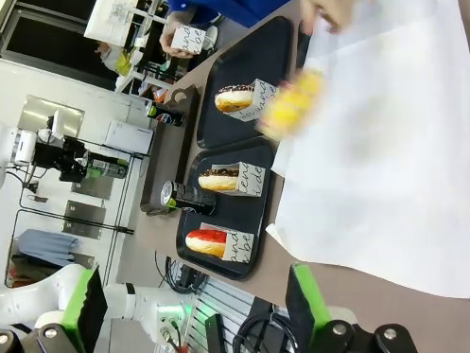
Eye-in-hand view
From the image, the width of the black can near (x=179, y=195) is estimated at 5 centimeters.
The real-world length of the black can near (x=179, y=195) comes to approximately 12 centimeters.
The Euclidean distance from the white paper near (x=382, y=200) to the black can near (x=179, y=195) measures 41 centimeters.
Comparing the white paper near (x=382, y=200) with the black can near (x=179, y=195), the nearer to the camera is the white paper.
